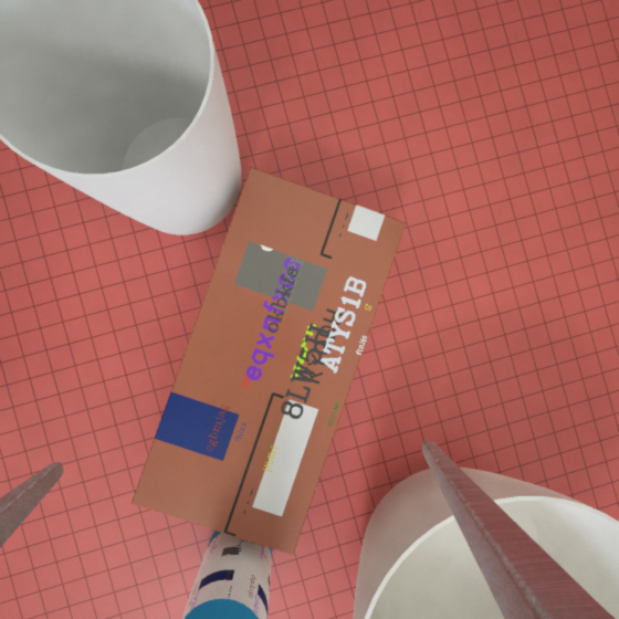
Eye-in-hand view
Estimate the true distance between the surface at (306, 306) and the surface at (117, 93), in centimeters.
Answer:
~18.1 centimeters
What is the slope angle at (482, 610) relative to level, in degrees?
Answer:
~0°
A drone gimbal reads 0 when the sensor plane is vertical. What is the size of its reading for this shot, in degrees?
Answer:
~87°
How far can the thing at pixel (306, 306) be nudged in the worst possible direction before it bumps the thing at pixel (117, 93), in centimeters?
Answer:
~0.8 centimeters
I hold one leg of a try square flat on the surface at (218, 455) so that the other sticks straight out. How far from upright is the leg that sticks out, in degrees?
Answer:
~0°
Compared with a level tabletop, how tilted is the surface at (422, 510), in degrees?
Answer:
~80°
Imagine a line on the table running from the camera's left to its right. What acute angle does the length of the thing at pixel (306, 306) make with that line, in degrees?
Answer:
~71°
